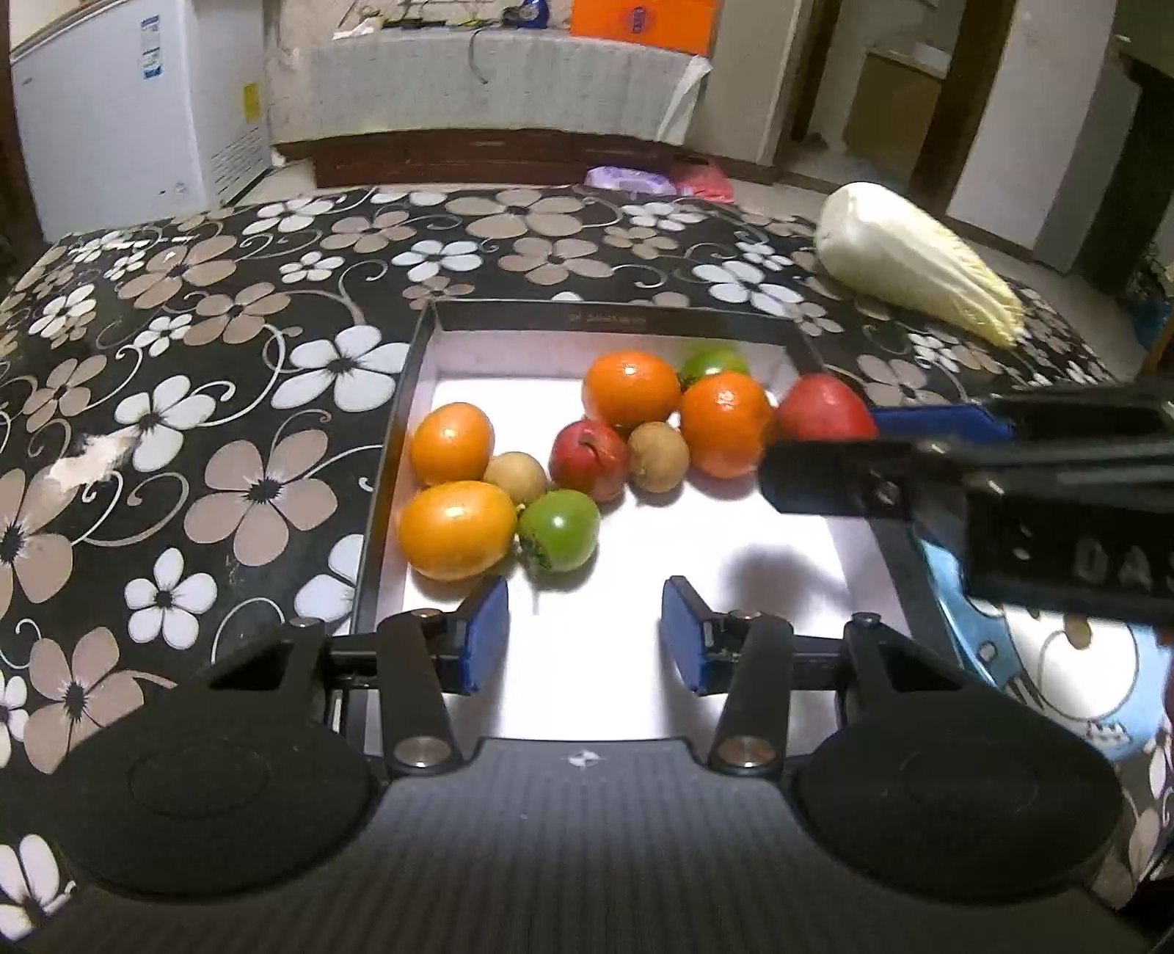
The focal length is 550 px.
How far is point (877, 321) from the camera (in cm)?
35.8
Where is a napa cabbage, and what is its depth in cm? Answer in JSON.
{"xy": [910, 261], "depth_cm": 33.1}
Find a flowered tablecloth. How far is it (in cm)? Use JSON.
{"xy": [221, 368], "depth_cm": 24.4}
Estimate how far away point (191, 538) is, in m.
0.178
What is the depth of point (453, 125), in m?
1.390
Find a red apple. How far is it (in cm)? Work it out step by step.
Pixel: (589, 461)
Opposite edges: (553, 443), (626, 473)
Size in the image = √((626 − 553)² + (473 − 443)²) = 79 px
Real size ≈ 2.9 cm
Depth = focal length × real size ÷ size in the image = 550 × 2.9 ÷ 79 = 20.2 cm
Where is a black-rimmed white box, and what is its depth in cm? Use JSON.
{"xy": [412, 412], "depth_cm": 20.0}
